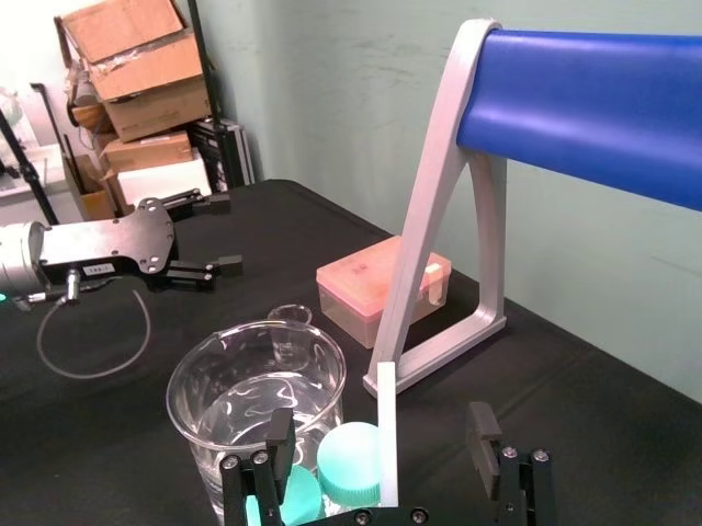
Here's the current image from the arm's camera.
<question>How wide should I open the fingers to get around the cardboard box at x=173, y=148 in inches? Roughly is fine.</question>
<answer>4 inches.</answer>
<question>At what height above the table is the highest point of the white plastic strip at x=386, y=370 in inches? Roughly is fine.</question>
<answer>6 inches.</answer>
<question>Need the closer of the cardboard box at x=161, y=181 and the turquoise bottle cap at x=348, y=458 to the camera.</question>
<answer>The turquoise bottle cap.</answer>
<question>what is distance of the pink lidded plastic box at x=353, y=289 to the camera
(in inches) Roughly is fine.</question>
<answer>16 inches.</answer>
